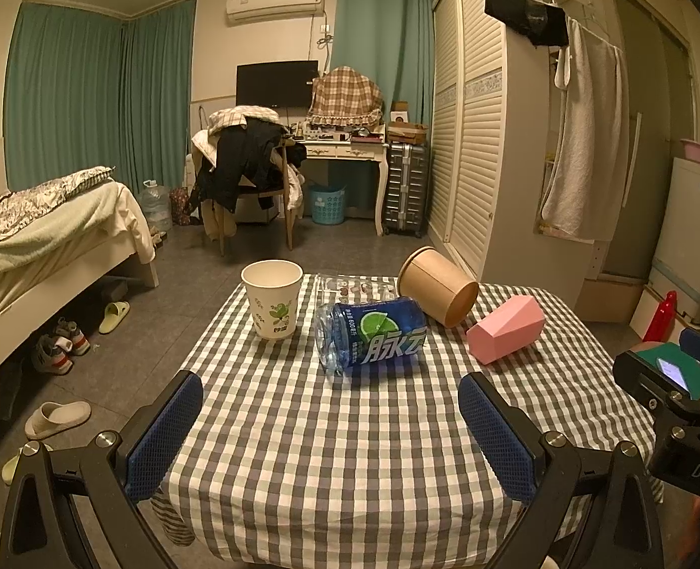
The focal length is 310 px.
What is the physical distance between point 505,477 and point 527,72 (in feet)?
4.391

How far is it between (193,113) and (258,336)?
118.05 inches

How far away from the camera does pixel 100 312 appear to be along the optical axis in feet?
3.796

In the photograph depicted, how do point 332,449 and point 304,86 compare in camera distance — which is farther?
point 304,86

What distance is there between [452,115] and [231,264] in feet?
5.634

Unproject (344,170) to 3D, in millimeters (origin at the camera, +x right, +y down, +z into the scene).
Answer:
(-36, -948, 2456)

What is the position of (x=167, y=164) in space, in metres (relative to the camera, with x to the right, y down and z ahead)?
(-1.875, -1.264, 2.629)

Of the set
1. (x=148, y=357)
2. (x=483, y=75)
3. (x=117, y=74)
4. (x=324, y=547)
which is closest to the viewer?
(x=324, y=547)

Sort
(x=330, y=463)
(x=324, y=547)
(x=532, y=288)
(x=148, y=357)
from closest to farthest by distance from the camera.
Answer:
(x=324, y=547)
(x=330, y=463)
(x=532, y=288)
(x=148, y=357)

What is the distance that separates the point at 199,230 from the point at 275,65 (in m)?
1.568

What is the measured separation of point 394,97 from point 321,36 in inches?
33.80

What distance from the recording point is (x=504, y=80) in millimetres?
882

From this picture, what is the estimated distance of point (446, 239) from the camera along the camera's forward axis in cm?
196.1

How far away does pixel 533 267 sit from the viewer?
1201mm

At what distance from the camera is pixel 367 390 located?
0.298 m

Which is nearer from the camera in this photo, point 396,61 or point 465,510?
point 465,510

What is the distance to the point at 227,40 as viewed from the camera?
2.026m

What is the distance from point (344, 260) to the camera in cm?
187.9

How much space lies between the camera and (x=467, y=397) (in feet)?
0.347

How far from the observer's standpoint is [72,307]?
111.8 centimetres

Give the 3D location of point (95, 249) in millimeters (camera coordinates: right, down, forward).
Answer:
(-1041, -148, 943)

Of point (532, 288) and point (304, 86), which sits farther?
point (304, 86)

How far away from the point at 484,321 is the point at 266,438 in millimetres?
263
